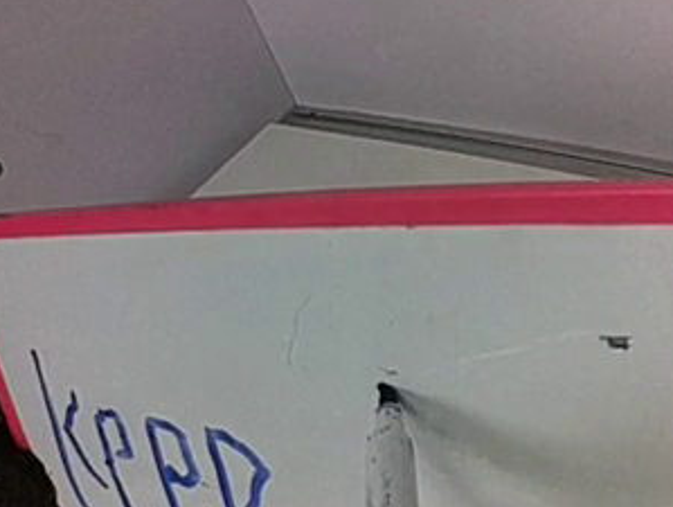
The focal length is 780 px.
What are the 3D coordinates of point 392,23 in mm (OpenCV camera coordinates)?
(46, -198, 648)

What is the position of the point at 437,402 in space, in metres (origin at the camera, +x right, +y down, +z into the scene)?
(0.020, 0.029, 0.149)

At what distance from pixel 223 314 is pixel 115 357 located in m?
0.044

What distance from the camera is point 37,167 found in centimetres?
65.4

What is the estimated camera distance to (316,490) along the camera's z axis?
0.574ft

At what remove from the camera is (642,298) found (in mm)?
121

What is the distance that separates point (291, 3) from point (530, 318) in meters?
0.648

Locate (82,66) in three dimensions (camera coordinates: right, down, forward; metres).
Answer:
(-0.230, -0.169, 0.663)

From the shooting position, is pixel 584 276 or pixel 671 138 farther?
pixel 671 138

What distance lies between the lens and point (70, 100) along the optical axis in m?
0.664

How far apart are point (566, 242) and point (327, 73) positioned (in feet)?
2.186

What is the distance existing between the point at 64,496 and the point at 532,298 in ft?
0.582

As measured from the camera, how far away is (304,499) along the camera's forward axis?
0.585 feet

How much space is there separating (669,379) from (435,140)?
554mm

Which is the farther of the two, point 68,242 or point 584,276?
point 68,242

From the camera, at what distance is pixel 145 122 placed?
0.724 meters

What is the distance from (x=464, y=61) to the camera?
0.624 metres

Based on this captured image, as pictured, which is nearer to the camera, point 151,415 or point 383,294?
point 383,294

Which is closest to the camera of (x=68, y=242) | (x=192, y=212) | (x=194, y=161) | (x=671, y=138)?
(x=192, y=212)

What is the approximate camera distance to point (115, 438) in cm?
21.0

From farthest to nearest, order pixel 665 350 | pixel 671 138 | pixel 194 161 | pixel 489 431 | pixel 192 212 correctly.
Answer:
1. pixel 194 161
2. pixel 671 138
3. pixel 192 212
4. pixel 489 431
5. pixel 665 350

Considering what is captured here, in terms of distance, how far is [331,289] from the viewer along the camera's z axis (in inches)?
6.07

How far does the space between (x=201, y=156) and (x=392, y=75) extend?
0.213m
